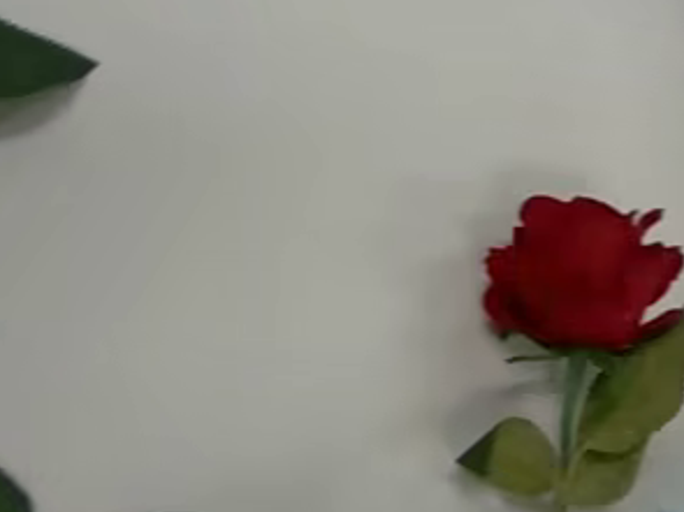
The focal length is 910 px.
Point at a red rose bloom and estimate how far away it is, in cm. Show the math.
Position in the image: (580, 269)
Edges: (489, 268), (676, 277)
Apparent size = sqrt((676 - 489)^2 + (277 - 268)^2) = 187 px
Physical size ≈ 8.2 cm
Depth = focal length * physical size / apparent size = 910 * 8.2 / 187 = 39.9 cm
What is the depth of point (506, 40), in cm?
45.7
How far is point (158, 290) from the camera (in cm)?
33.3
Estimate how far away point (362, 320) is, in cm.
37.5
